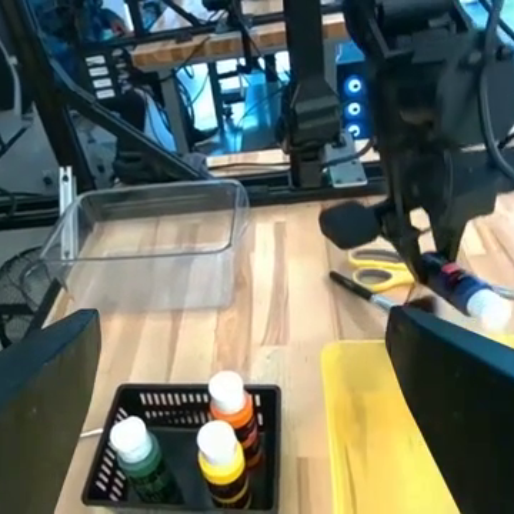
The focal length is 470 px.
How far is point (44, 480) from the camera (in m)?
0.078
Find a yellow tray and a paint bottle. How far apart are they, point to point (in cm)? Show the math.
Yellow tray: at (387, 480), depth ~ 38.5 cm
Paint bottle: at (222, 461), depth ~ 33.2 cm
Difference across the image ~ 14.5 cm
Depth difference = 38.5 - 33.2 = 5.3 cm
Distance = sqrt(difference across the image**2 + depth difference**2) = sqrt(14.5**2 + 5.3**2) = 15.4 cm
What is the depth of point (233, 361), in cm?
51.0
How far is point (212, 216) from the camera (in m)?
0.730
